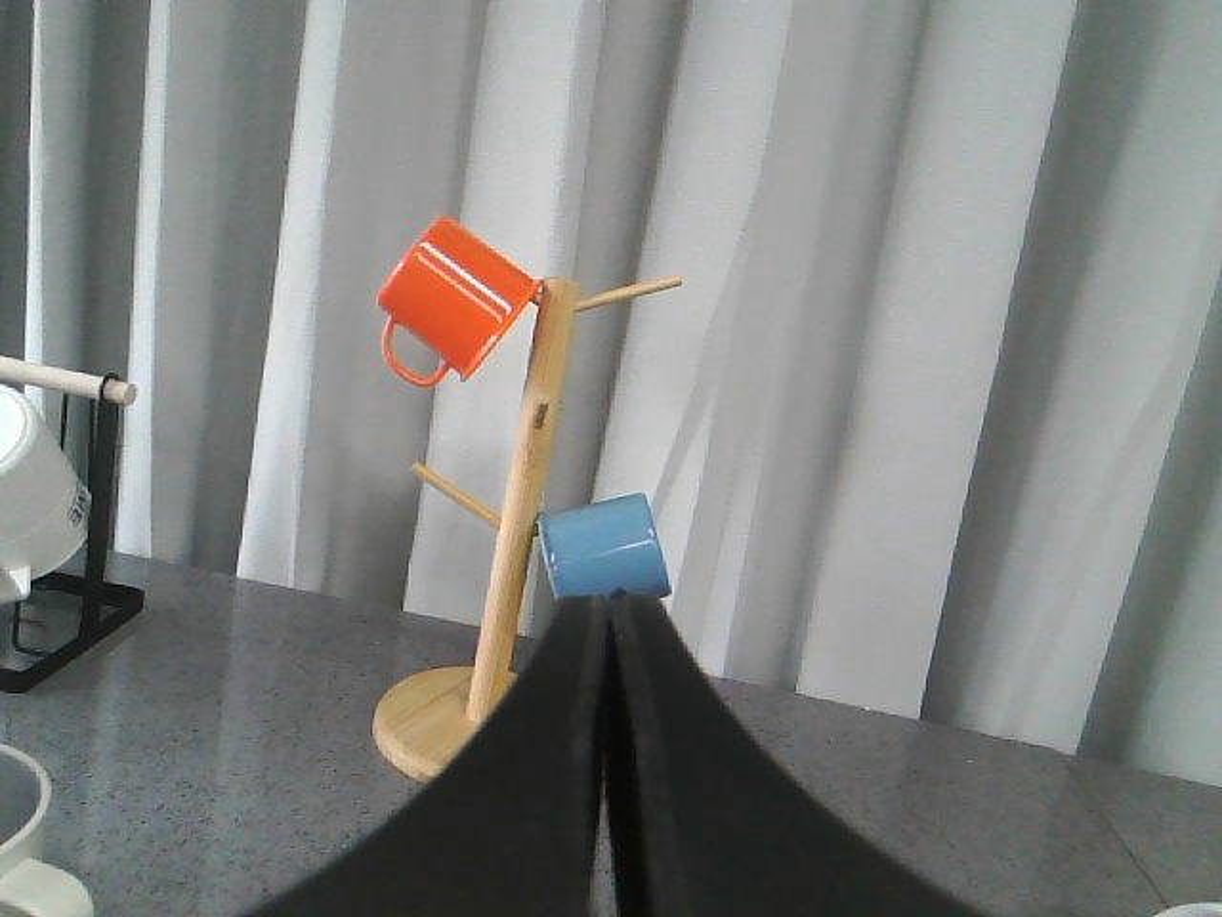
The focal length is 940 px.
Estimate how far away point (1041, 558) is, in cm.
68.8
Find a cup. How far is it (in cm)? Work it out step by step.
Position in the image: (455, 291)
Endpoints: (394, 272), (492, 346)
Size in the image = sqrt((492 - 394)^2 + (346 - 272)^2) = 123 px
Real size ≈ 6.6 cm
Depth = focal length * real size / size in the image = 940 * 6.6 / 123 = 50.4 cm
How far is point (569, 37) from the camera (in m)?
0.636
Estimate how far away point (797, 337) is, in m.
0.683
